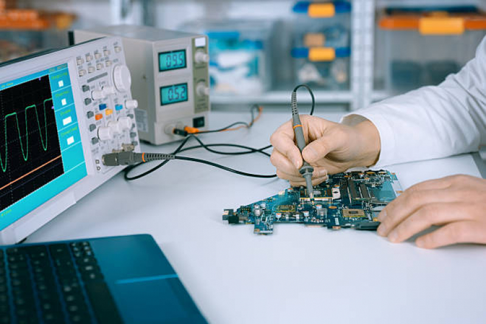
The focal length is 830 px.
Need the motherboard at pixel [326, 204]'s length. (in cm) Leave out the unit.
24.0
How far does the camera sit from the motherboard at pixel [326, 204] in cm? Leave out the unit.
111.2
